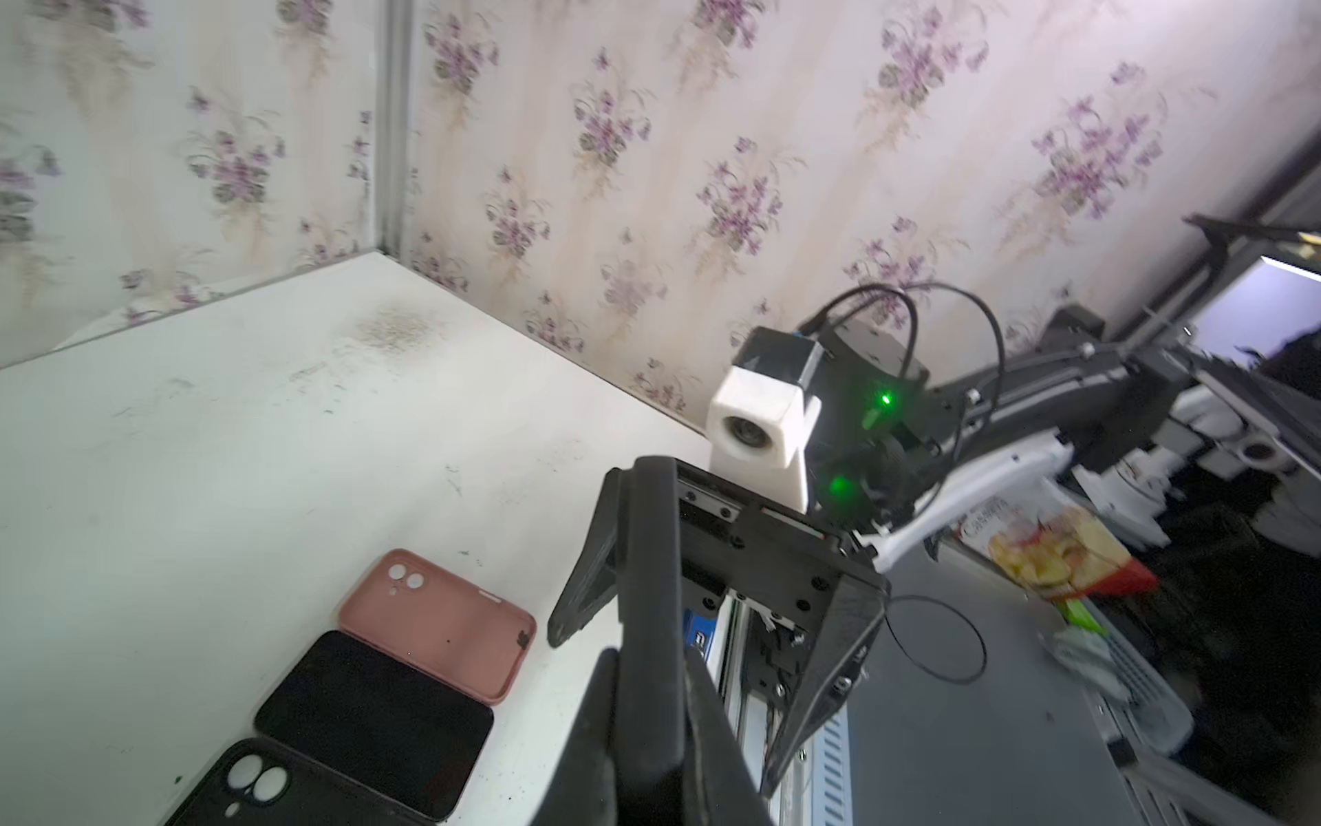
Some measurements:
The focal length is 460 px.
Which is nearer in depth, the black case at (265,787) or the pink case at (437,623)?
black case
What's your best estimate of how long the pink case at (437,623) is (millimetres)?
154
Work out how far the black phone is from the camera's viewpoint. Use millimetres.
336
